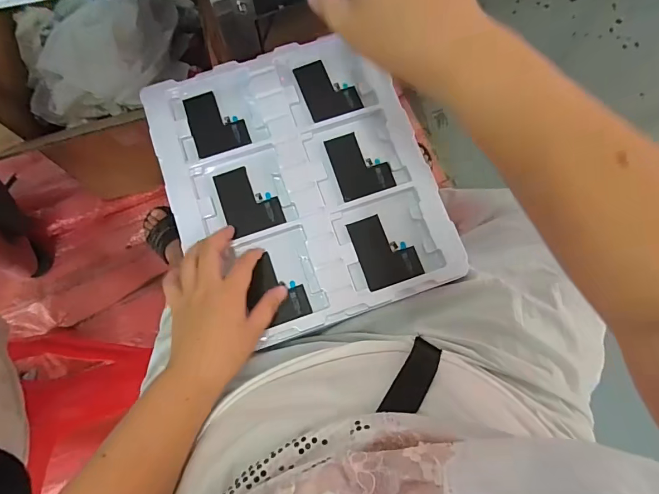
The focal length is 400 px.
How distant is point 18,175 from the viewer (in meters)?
1.010

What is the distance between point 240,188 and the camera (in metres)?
0.442

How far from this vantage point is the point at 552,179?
0.218 m

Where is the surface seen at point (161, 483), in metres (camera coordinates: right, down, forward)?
(-0.117, 0.166, 0.279)

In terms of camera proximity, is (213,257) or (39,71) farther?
(39,71)

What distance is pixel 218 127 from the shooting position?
45.5cm

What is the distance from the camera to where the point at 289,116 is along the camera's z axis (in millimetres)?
454

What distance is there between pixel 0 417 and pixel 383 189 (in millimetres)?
489

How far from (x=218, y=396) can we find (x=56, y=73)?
2.316 ft

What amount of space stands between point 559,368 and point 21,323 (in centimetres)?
111.5

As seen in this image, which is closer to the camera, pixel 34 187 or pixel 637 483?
pixel 637 483

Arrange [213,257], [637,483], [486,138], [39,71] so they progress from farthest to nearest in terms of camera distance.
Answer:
[39,71] > [213,257] > [486,138] > [637,483]

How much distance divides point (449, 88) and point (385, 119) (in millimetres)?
223

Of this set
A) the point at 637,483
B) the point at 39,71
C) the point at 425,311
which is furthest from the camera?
the point at 39,71

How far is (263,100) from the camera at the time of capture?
459mm

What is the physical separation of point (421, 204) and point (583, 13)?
44.68 inches

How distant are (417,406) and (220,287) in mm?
197

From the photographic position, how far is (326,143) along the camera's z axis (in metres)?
0.452

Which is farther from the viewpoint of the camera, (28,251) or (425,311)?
(28,251)

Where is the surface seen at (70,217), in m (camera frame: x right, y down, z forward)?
(-0.617, -0.070, 0.951)

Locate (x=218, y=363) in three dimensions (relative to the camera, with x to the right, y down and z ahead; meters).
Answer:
(-0.095, 0.099, 0.339)

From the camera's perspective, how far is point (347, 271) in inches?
16.36

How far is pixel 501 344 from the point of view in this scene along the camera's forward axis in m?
0.388
